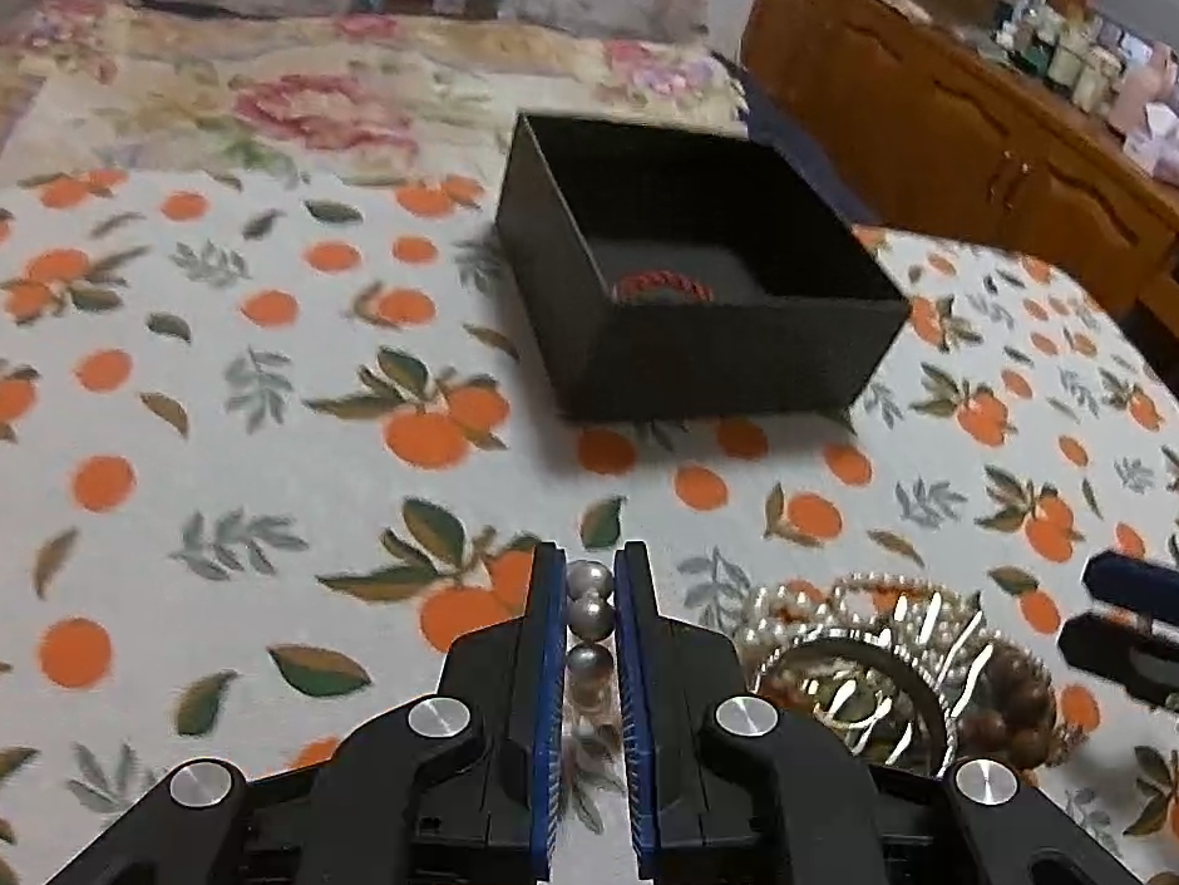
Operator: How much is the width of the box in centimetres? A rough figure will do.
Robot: 15 centimetres.
